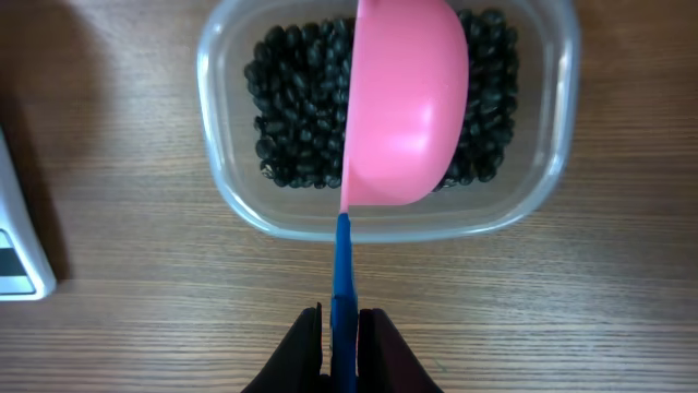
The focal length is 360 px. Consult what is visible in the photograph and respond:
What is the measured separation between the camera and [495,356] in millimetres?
267

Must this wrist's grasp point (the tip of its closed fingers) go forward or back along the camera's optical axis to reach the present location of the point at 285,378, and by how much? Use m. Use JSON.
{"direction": "back", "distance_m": 0.035}

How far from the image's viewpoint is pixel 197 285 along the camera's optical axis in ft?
0.882

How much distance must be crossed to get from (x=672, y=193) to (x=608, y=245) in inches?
1.91

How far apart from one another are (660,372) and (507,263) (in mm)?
147

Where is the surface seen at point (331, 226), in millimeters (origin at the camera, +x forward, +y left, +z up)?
(173, 7, -15)

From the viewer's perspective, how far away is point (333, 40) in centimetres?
17.2

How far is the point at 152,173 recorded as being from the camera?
246 millimetres

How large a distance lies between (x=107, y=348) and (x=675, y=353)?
1.447 ft

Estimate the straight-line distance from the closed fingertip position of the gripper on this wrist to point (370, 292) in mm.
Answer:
169

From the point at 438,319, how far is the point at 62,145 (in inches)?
11.68

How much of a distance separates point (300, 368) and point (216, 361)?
0.267m

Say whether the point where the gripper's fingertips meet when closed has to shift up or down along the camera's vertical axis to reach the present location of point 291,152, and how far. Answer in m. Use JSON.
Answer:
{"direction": "up", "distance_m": 0.058}

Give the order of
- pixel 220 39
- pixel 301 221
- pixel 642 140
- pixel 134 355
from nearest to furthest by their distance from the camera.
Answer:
pixel 220 39 → pixel 301 221 → pixel 642 140 → pixel 134 355

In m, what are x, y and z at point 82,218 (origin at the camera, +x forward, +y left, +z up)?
(0.260, 0.196, -0.017)

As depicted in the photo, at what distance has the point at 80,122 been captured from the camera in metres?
0.240

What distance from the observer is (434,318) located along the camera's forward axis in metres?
0.262

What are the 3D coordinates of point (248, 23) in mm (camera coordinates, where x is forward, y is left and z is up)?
(157, 43, 77)

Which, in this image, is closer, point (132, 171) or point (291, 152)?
point (291, 152)

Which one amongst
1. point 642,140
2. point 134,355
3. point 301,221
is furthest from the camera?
point 134,355

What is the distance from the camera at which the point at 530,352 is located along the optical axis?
264mm

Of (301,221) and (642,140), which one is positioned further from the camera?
(642,140)

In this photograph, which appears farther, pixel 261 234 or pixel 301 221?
pixel 261 234

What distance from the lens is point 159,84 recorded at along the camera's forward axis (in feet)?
0.751

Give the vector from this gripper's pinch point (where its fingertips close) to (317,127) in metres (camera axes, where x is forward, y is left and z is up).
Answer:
(0.088, 0.014, 0.070)

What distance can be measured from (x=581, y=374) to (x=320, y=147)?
0.264 meters

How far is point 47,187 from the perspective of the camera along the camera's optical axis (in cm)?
25.5
